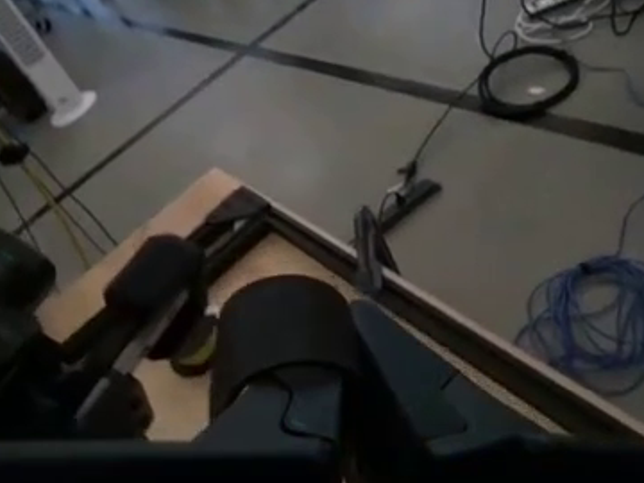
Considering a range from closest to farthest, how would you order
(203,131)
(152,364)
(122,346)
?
(122,346) < (152,364) < (203,131)

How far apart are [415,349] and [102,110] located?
11.011 feet

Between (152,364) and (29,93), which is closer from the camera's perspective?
(152,364)

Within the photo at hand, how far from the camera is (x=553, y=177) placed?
1.55 metres

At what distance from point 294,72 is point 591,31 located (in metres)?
1.17

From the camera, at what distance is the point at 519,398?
16.71 inches

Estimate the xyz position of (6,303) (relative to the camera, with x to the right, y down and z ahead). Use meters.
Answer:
(-0.099, 0.019, 0.175)

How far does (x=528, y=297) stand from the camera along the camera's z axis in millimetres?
1332

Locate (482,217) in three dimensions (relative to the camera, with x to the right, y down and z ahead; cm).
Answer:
(41.5, -6.4, 154.8)

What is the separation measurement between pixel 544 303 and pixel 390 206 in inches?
20.77

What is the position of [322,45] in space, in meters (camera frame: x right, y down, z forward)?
(0.000, -0.878, 2.590)

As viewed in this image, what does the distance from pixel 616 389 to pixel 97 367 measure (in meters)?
1.13

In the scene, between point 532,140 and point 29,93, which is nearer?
point 532,140

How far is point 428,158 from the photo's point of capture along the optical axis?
1.79 m

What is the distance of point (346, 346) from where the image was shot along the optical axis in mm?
84

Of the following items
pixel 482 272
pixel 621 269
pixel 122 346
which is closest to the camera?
pixel 122 346

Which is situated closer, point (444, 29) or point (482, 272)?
point (482, 272)

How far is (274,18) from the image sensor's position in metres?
3.04

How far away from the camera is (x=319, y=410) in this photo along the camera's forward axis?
66mm

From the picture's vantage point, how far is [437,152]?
5.904 ft

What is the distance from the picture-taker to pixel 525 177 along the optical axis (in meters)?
1.59

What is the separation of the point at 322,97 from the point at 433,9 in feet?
2.03

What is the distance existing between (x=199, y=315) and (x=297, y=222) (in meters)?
0.35
